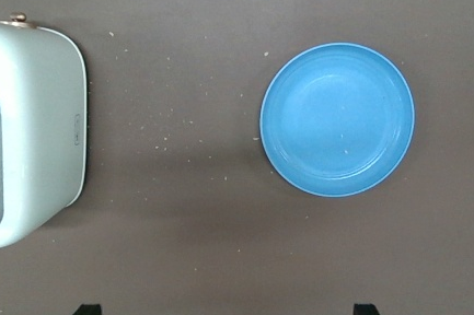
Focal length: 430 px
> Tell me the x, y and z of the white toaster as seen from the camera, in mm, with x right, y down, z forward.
[-217, -16, 413]
